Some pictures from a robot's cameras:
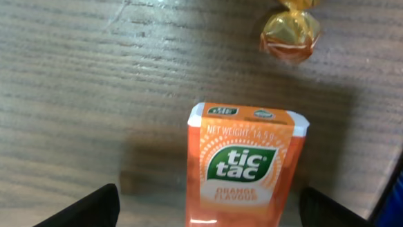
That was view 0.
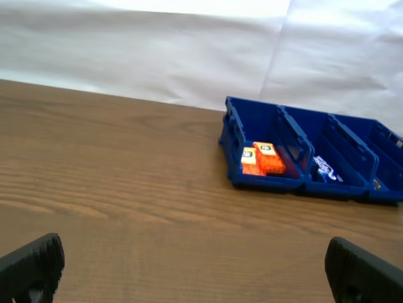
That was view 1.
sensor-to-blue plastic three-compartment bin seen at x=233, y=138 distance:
42 cm
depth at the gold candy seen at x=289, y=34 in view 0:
7 cm
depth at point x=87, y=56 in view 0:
8 cm
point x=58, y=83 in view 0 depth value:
8 cm
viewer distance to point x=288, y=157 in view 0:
7 cm
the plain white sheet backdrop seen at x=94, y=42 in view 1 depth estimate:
52 cm
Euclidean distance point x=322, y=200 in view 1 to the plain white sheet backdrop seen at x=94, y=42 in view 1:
50 cm
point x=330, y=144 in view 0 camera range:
8 cm
